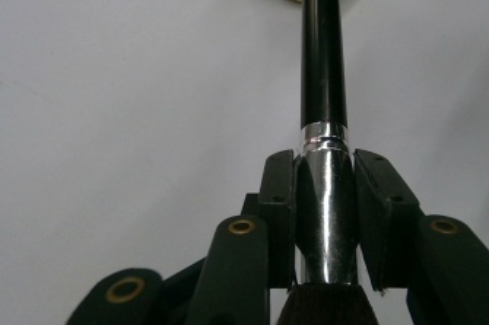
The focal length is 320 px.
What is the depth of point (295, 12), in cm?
24.1
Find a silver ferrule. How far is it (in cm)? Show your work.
Location: (327, 220)
Endpoints: (326, 123), (326, 283)
Apparent size = 283 − 123 = 160 px
Actual size ≈ 4.2 cm
Depth = focal length × actual size ÷ apparent size = 320 × 4.2 ÷ 160 = 8.4 cm
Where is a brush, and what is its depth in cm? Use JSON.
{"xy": [327, 308], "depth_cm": 6.9}
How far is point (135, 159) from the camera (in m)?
0.19
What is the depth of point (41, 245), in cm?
16.6
